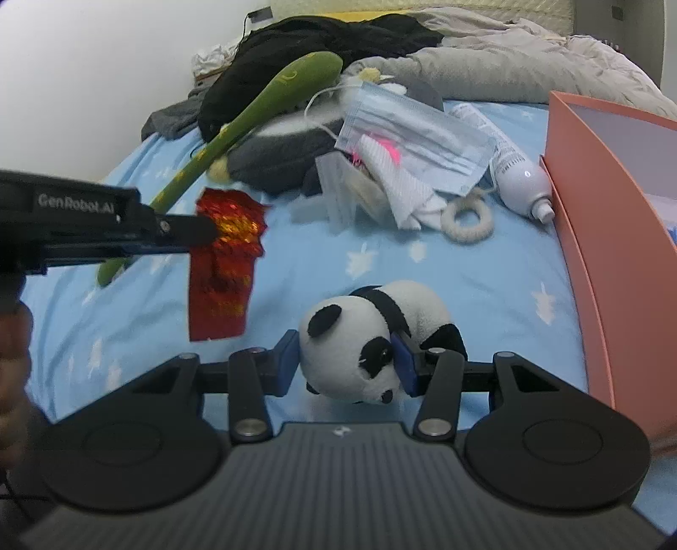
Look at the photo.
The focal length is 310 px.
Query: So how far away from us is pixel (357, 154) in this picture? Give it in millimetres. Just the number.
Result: 323
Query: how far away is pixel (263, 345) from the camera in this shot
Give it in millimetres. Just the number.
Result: 235
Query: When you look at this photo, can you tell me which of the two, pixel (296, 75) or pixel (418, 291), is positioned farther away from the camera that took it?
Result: pixel (296, 75)
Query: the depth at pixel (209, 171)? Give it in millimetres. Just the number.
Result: 354
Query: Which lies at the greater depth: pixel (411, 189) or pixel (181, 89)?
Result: pixel (181, 89)
